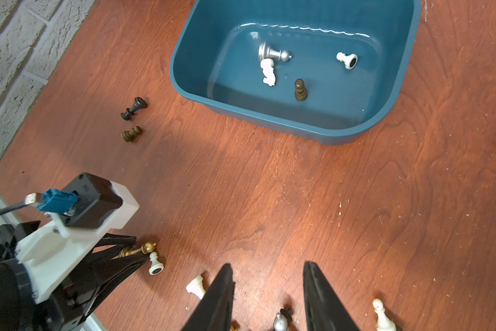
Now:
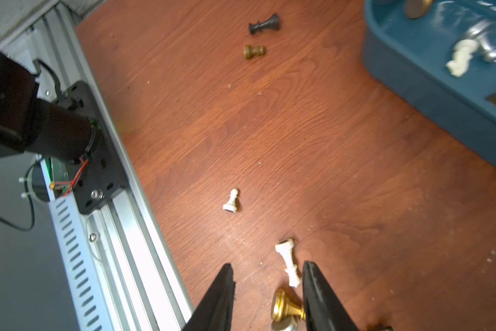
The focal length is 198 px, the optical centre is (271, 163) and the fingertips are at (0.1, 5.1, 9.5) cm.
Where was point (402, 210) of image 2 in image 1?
[272, 206]
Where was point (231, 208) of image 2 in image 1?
[158, 266]
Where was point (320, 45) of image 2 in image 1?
[179, 104]
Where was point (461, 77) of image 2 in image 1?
[275, 84]
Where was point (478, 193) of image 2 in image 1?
[316, 165]
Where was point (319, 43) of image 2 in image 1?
[178, 103]
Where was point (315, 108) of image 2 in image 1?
[189, 156]
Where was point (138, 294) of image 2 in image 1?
out of view
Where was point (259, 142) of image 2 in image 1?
[157, 204]
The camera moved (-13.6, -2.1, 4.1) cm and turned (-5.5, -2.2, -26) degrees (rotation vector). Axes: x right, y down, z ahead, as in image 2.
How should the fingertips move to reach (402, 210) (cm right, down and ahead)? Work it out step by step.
Same point in image 1: (272, 206)
Lens distortion: small
Without the rotation = (272, 206) rotated by (5.5, 2.2, 26) degrees = (265, 185)
Shift in x = 265 - 402 = -137 px
Pixels from centre = 265 - 271 = -6 px
Depth = (focal length * move right - pixels from centre * move ahead) / shift = (198 * (-13.6) - (-6) * 4.1) / (-137) = (-2692.8 - (-24.6)) / (-137) = -2668.2 / (-137) = 19.5 cm
Right of the camera: about 13.0 cm
Down from the camera: about 4.3 cm
Offset = (right, down, depth) - fingertips = (13.0, 4.3, 19.5) - (0.1, 5.1, 9.5) = (12.9, -0.8, 10.0) cm
Between the fingers? no
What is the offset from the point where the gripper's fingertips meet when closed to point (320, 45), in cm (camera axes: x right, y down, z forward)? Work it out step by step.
Same point in image 1: (179, 104)
Lens distortion: small
Without the rotation = (179, 104) rotated by (5.5, 2.2, 26) degrees = (224, 50)
Shift in x = 224 - 320 = -96 px
Pixels from centre = 224 - 271 = -47 px
Depth = (focal length * move right - pixels from centre * move ahead) / shift = (198 * (-13.6) - (-47) * 4.1) / (-96) = (-2692.8 - (-192.7)) / (-96) = -2500.1 / (-96) = 26.0 cm
Right of the camera: about 6.5 cm
Down from the camera: about -14.6 cm
Offset = (right, down, depth) - fingertips = (6.5, -14.6, 26.0) - (0.1, 5.1, 9.5) = (6.4, -19.7, 16.5) cm
Between the fingers? no
